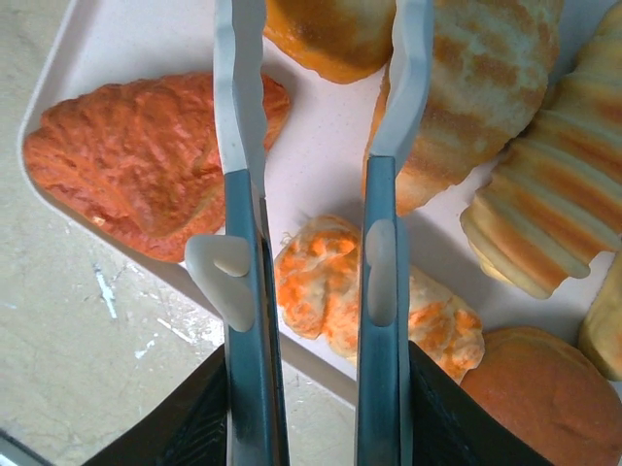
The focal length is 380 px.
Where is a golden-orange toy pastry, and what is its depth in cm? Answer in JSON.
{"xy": [123, 152], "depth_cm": 17.1}
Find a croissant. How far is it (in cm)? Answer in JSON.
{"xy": [547, 213], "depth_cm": 16.2}
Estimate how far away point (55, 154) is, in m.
0.187
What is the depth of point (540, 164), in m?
0.162
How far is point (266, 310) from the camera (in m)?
0.082
